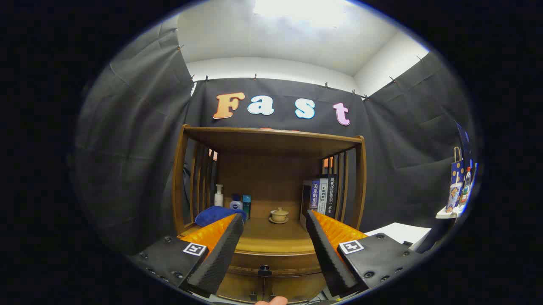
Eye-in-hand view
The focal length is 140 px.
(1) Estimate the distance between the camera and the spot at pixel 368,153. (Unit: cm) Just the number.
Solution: 134.8
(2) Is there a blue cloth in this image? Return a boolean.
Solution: True
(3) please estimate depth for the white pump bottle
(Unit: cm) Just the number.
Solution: 66.9
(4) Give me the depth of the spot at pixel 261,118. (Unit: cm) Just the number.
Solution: 136.0
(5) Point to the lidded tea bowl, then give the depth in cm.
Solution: 279,215, 62.8 cm
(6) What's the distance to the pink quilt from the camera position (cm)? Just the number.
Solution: Pink quilt not visible.
